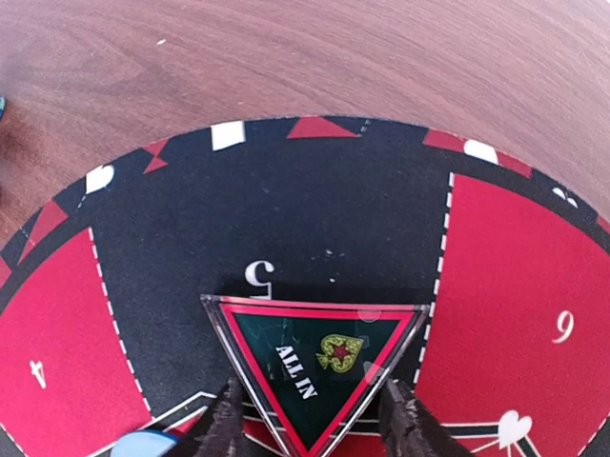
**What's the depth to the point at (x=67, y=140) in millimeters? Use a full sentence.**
Judging by eye, the point at (x=67, y=140) is 120 mm from the camera.

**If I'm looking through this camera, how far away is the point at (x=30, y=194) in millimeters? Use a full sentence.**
The camera is separated from the point at (x=30, y=194) by 116 mm.

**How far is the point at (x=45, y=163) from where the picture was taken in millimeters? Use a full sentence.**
Seen from the camera, the point at (x=45, y=163) lies at a depth of 119 mm.

